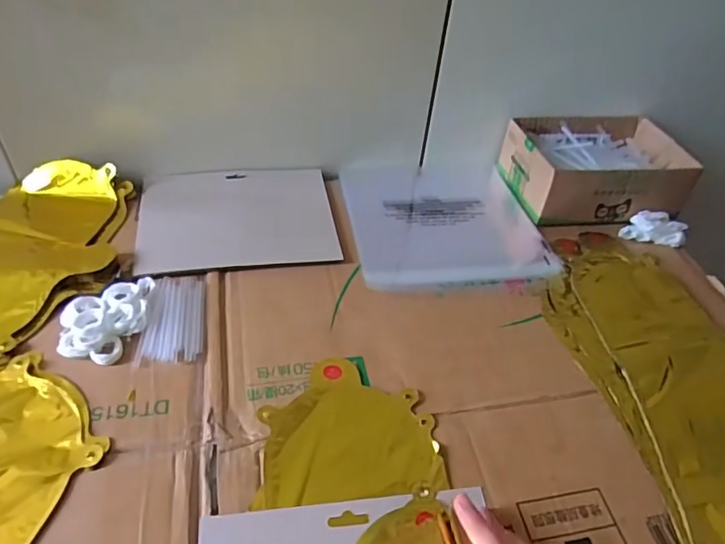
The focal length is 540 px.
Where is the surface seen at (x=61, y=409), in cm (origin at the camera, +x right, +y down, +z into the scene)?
(-22.2, 10.1, 39.9)

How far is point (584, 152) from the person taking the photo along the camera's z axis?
0.645m

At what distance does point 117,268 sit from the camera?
506 millimetres

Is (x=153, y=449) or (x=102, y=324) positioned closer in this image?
(x=153, y=449)

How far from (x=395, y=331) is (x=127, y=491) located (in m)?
0.241

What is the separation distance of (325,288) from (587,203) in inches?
12.40

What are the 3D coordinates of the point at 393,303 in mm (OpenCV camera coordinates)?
(29, 30, 506)

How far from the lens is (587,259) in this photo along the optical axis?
1.884ft

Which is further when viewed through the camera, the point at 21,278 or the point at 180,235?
the point at 180,235

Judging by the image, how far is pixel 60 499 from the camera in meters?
0.356

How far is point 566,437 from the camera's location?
420 mm

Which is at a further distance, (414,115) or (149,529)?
(414,115)

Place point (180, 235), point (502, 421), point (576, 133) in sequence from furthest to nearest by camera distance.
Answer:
point (576, 133) → point (180, 235) → point (502, 421)

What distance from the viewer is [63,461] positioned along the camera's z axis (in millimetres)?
372

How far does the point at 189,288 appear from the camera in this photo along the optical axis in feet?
1.628

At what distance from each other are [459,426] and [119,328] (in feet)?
0.946

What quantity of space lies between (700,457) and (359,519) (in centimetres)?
26.7

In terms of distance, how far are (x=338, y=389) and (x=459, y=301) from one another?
0.510 feet

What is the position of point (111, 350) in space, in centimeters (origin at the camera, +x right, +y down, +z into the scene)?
(-20.5, 6.4, 44.3)

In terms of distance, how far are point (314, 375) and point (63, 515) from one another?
195 millimetres

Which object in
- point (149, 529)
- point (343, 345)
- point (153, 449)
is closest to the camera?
point (149, 529)

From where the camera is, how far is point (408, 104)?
29.44 inches

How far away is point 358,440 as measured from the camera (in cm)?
40.0
